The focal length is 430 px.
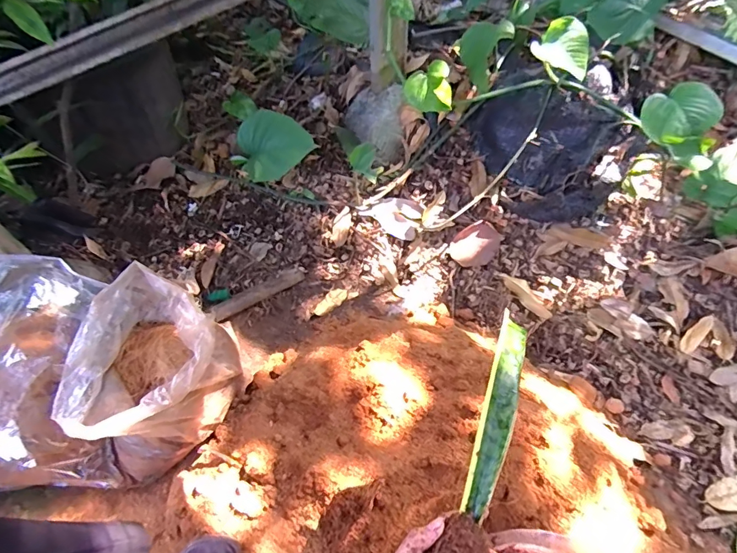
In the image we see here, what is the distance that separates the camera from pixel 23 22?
0.551 m

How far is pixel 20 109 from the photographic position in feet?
2.067

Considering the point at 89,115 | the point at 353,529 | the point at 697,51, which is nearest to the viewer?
the point at 353,529

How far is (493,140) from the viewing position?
3.057 ft

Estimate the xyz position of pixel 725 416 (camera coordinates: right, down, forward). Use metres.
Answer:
(0.565, 0.222, 0.733)

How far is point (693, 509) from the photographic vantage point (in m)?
0.671

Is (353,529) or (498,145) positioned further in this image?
(498,145)

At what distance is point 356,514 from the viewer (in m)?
0.598

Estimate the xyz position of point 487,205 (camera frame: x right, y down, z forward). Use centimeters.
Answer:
(24.5, -14.9, 92.5)

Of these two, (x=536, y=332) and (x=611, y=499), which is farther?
(x=536, y=332)

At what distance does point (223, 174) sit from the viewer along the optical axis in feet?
3.304

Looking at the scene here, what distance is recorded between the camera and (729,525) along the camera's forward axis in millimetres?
655

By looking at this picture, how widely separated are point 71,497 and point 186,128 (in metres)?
0.859

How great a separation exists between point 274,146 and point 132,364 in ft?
1.553

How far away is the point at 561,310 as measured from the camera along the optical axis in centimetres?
84.1

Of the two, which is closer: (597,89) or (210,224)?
(597,89)

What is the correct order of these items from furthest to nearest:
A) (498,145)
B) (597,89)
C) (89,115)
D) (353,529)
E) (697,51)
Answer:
1. (697,51)
2. (498,145)
3. (597,89)
4. (89,115)
5. (353,529)

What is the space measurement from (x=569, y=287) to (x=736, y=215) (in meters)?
0.300

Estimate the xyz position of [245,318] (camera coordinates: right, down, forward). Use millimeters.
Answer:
(-247, 84, 844)

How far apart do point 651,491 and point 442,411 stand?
32.8cm

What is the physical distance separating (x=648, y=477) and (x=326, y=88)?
3.519 feet

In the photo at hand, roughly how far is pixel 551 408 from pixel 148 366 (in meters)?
0.603

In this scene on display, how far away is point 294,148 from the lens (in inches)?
33.02
